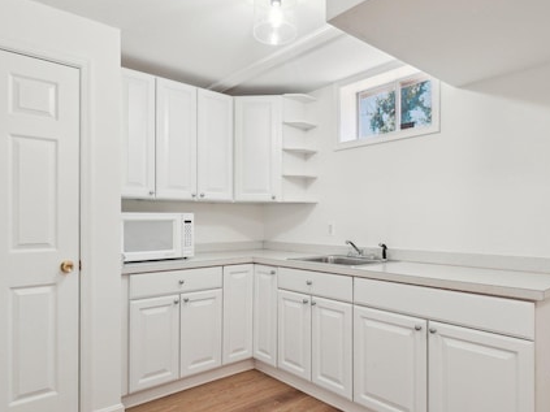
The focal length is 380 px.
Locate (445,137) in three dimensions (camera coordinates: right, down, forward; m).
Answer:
(1.10, -0.44, 2.50)

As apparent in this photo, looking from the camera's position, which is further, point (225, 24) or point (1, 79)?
point (225, 24)

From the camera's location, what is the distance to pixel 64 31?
84.3 inches

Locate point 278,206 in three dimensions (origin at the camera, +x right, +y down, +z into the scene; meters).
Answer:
(0.04, 0.01, 3.67)

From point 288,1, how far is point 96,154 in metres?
1.35

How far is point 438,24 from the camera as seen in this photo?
160 cm

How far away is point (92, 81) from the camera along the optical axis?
2222 millimetres

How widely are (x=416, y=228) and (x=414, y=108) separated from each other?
858 mm

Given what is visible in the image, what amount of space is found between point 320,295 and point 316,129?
5.14ft

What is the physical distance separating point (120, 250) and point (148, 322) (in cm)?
53

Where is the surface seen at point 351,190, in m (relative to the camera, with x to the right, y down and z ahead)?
(0.61, -0.11, 3.07)

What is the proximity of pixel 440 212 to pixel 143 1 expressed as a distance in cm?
217

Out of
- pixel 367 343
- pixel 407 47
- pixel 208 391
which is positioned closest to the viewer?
pixel 407 47

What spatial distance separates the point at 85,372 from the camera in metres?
2.09

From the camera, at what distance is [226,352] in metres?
2.78

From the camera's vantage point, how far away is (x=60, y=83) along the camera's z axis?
2.11 m

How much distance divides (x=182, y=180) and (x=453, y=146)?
6.28 ft

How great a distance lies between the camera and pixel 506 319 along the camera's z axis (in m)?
1.60

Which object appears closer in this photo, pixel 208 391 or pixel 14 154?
pixel 14 154

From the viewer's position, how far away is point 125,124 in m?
2.67

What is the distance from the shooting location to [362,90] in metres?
3.14

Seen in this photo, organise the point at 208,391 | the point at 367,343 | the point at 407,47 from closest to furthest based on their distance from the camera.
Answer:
the point at 407,47 → the point at 367,343 → the point at 208,391

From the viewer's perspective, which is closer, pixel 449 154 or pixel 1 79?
pixel 1 79
